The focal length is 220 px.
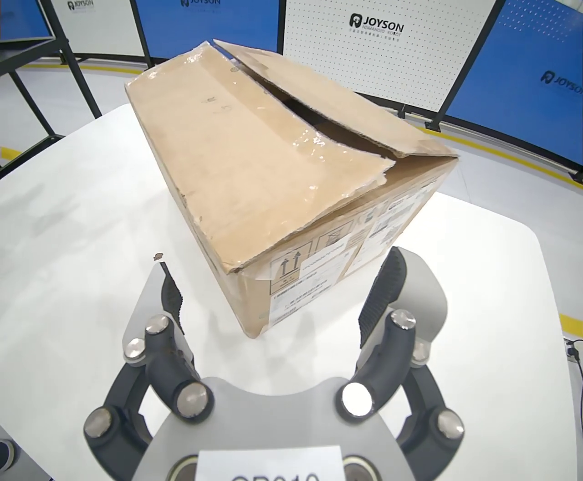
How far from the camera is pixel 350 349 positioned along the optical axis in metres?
0.260

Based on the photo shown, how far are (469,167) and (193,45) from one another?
264.7 cm

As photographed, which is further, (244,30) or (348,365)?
(244,30)

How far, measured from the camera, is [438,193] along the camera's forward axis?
427 mm

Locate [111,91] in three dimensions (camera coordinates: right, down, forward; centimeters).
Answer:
(-148.3, -130.6, 179.3)

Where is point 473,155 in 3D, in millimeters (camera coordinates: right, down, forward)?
(1538, -707, 1689)

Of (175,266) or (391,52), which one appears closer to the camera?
(175,266)

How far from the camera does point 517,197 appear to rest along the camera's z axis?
1.421 metres

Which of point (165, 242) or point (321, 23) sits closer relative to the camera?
point (165, 242)

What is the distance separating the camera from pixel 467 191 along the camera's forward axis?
1403mm

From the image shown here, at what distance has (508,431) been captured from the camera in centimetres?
21.5

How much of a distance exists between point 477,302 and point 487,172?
74.04 inches

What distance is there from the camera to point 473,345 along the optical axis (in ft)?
0.883

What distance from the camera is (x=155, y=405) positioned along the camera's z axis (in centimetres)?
21.8

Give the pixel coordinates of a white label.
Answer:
(271, 465)

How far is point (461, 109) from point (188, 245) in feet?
8.361

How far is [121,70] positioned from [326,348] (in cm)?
309.9

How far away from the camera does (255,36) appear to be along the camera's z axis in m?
1.823
